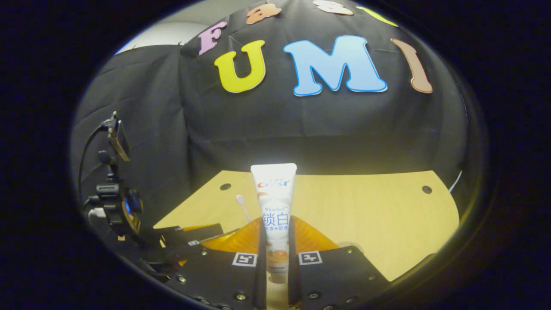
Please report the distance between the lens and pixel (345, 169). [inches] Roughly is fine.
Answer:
22
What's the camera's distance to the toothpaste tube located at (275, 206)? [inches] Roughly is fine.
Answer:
5
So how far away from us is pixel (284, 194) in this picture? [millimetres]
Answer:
123
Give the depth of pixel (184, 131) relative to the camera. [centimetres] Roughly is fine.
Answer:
86
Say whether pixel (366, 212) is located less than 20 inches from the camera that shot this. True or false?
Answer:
True.
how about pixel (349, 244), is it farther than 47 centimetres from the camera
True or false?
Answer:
False.
